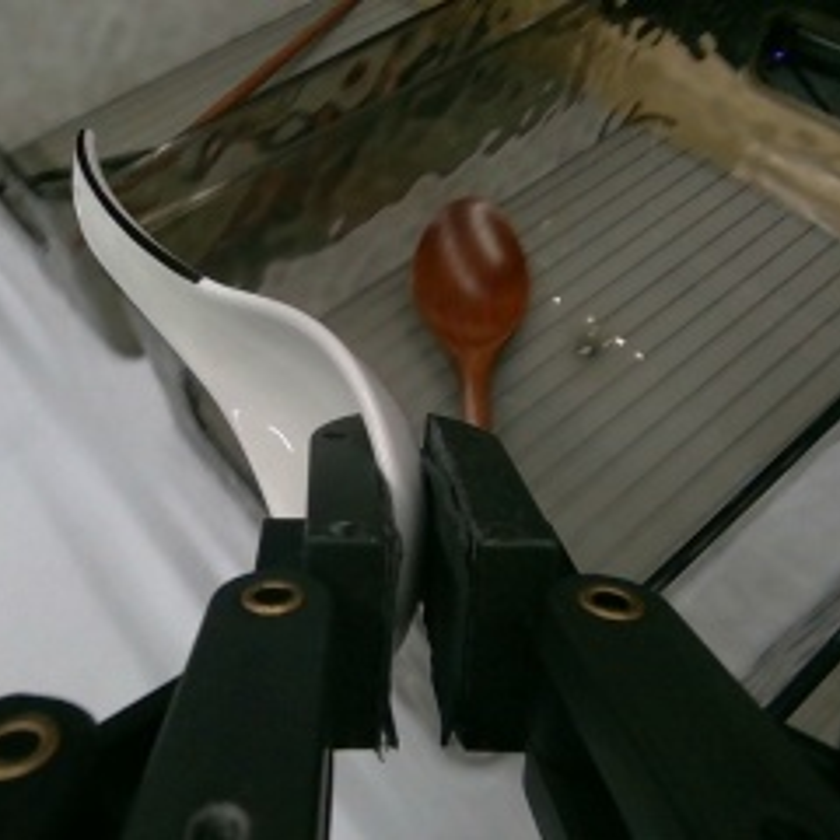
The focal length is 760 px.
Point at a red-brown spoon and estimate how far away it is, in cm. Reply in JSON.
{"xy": [474, 285], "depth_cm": 25.9}
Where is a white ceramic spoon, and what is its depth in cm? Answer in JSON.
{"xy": [236, 341], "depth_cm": 12.9}
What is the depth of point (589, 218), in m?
0.30
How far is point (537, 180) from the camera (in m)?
0.32
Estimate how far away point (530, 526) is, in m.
0.08
